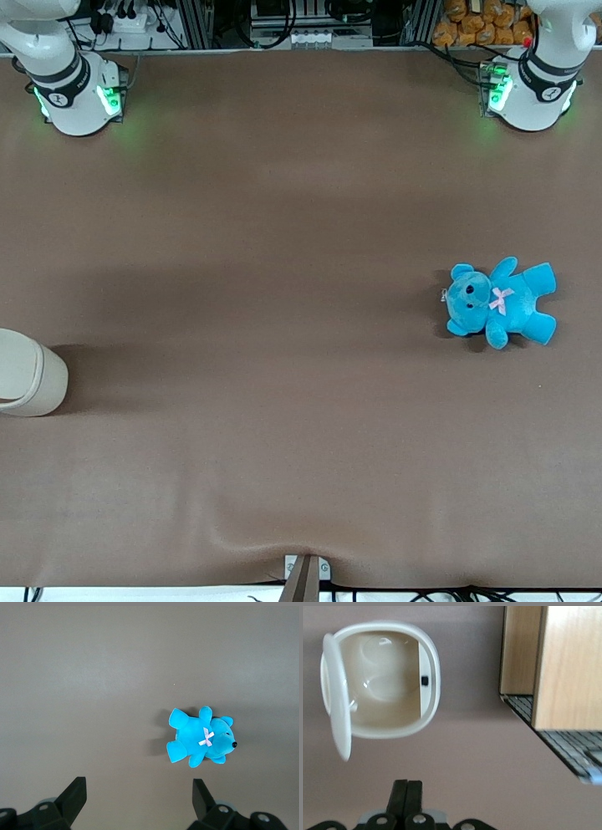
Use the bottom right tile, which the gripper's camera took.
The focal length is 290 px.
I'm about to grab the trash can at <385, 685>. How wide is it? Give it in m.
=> 0.135
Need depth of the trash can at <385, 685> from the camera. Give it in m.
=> 0.460
